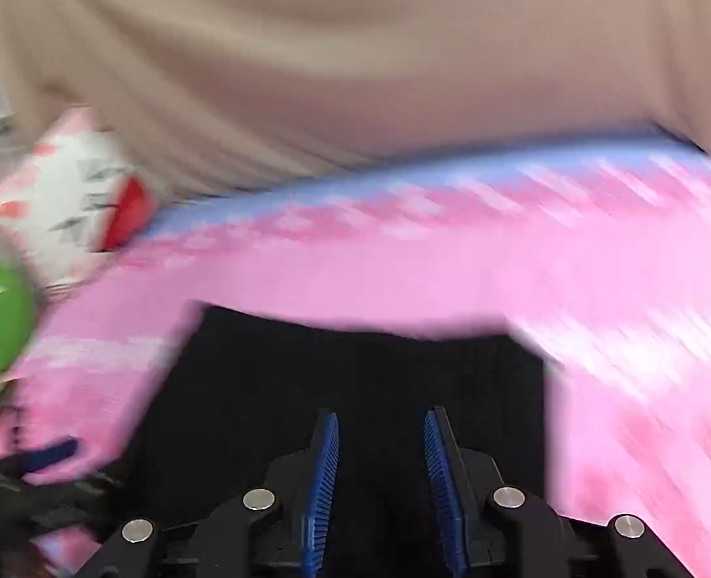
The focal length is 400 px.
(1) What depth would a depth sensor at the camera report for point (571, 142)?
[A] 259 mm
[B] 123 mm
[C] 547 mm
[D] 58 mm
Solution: C
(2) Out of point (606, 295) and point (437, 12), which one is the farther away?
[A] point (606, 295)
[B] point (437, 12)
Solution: B
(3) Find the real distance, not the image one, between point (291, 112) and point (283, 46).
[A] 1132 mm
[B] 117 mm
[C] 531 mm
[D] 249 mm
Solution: B
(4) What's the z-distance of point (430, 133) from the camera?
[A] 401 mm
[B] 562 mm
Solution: B
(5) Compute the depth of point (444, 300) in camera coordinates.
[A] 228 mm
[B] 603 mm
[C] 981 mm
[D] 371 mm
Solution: D
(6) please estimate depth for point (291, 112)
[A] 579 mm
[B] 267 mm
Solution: A
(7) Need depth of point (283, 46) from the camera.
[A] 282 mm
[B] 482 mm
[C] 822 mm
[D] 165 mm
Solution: B
